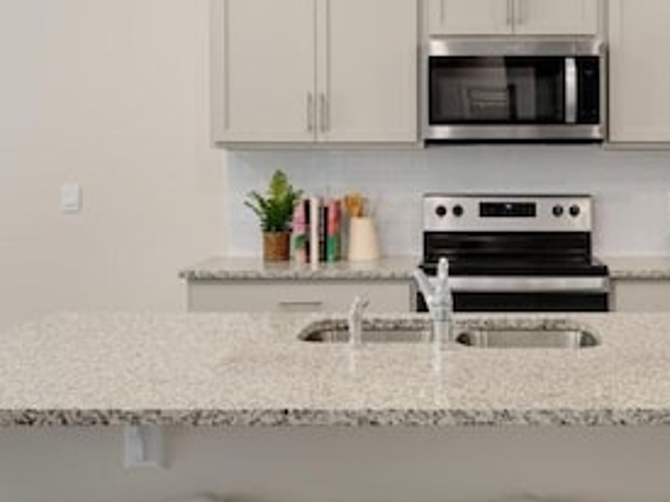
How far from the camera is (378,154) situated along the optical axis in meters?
4.33

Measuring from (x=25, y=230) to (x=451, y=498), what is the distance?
3.06 meters

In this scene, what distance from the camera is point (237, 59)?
4017 millimetres

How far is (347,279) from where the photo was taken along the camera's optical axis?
385 centimetres

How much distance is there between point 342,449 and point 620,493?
1.84 feet

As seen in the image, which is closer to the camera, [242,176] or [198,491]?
[198,491]

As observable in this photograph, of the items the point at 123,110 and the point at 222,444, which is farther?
the point at 123,110

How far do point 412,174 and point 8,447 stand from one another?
2508 mm

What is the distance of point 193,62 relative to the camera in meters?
4.42

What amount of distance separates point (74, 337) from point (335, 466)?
725 mm

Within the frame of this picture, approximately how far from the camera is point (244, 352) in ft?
7.14

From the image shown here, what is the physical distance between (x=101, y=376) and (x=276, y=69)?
2245 mm

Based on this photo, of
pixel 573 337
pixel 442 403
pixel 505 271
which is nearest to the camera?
pixel 442 403

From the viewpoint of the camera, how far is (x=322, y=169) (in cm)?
436

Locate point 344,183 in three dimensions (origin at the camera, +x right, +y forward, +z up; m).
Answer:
(0.05, 4.36, 0.29)

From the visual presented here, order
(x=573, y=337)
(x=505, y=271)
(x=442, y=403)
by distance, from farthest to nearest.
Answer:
(x=505, y=271)
(x=573, y=337)
(x=442, y=403)

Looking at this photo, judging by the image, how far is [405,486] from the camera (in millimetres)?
2029

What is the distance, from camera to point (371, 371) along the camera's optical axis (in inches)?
76.7

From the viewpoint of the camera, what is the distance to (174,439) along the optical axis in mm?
2088

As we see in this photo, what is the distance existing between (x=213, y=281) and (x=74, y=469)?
1838 millimetres

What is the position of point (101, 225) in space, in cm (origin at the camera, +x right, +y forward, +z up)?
(-101, 453, 12)

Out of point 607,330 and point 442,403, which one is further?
point 607,330

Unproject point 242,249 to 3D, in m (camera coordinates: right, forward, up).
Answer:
(-0.40, 4.47, 0.01)
